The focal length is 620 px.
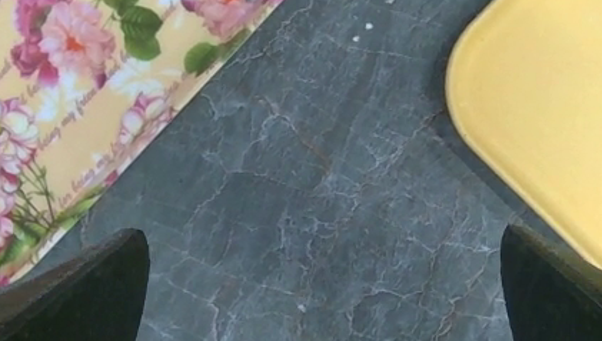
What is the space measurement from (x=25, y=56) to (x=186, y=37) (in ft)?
0.229

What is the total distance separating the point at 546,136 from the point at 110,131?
18.1 centimetres

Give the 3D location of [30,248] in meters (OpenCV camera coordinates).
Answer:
(-0.116, 0.034, 0.270)

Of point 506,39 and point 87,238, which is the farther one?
point 87,238

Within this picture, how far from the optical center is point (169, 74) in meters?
0.260

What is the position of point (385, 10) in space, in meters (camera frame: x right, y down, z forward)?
(0.035, -0.066, 0.252)

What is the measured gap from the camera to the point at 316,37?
256 mm

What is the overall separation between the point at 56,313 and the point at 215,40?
0.570ft

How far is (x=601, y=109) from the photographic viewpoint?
0.243m

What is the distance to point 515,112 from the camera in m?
0.246

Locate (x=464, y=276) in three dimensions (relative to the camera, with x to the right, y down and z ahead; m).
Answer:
(0.068, 0.044, 0.256)

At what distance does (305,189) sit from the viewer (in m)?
0.260

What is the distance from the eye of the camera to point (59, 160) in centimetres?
26.7

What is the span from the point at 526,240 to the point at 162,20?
0.598 feet

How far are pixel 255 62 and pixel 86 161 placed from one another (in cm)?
8.4

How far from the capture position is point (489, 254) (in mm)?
254

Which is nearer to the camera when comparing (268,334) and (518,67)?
(518,67)

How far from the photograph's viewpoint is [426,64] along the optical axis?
252mm

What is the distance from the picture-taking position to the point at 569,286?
105mm

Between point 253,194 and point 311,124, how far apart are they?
0.038 metres

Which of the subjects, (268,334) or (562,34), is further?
(268,334)
